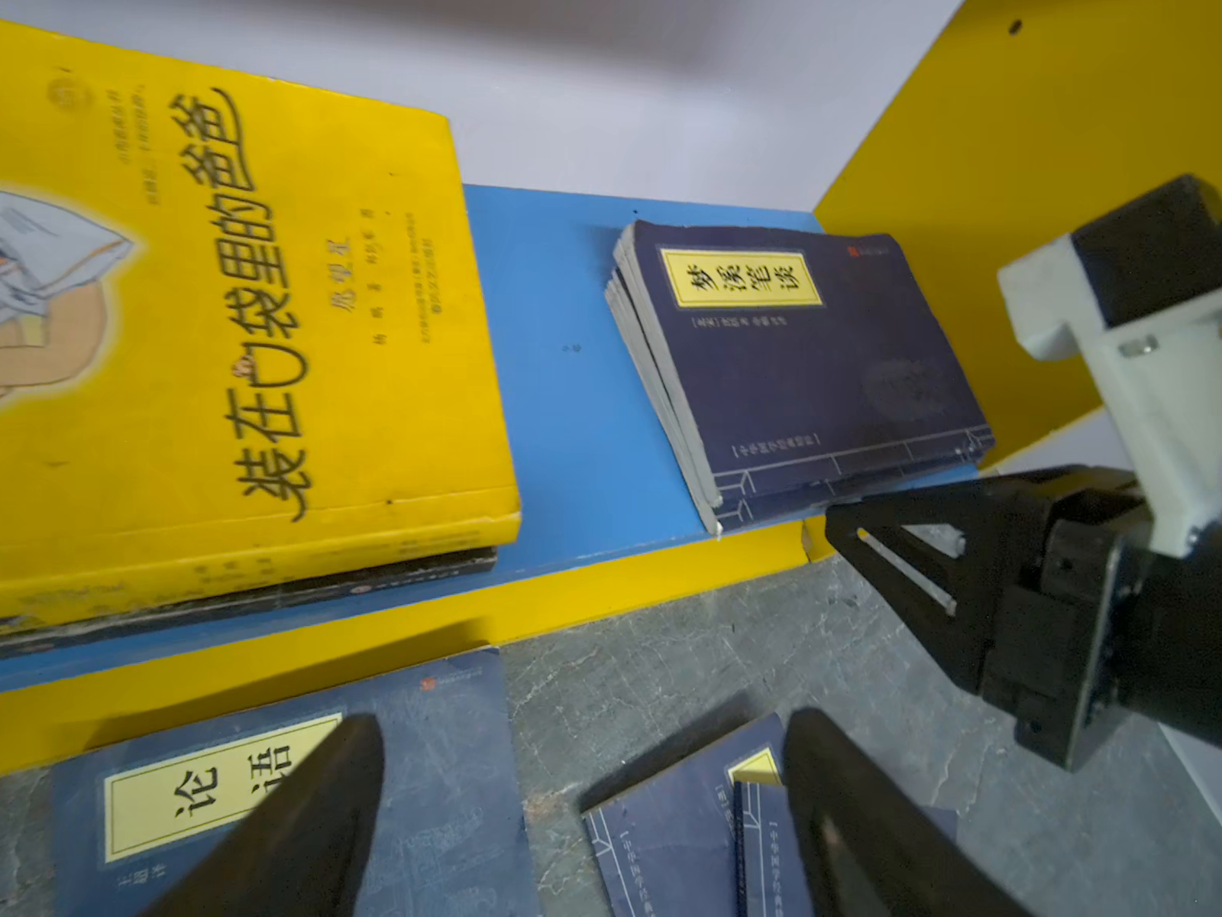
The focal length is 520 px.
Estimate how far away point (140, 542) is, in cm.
11.0
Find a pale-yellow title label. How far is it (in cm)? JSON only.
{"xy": [714, 278], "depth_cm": 25.3}
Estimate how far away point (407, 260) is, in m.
0.16
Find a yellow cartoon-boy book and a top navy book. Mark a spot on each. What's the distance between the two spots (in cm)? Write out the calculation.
Yellow cartoon-boy book: pixel (164, 387), depth ≈ 12.3 cm
Top navy book: pixel (816, 367), depth ≈ 25.3 cm
Gap across the image ≈ 21.9 cm
Depth gap = 25.3 - 12.3 = 13.0 cm
Distance = √(gap across the image² + depth gap²) = √(21.9² + 13.0²) = 25.5 cm
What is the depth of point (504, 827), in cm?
25.8
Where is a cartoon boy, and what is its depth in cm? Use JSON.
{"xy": [11, 259], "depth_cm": 12.2}
